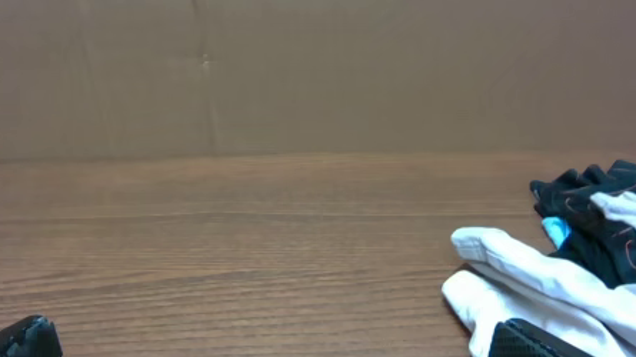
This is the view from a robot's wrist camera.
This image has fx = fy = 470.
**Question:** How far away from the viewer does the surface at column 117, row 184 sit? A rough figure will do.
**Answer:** That's 22 in.

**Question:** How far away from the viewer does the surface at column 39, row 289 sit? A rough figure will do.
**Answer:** That's 15 in.

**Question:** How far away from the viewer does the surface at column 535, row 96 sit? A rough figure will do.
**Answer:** That's 24 in.

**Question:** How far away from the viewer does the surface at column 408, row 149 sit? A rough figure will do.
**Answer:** That's 25 in.

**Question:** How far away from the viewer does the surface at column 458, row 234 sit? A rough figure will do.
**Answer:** That's 15 in.

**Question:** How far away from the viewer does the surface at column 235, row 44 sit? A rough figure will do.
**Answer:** That's 22 in.

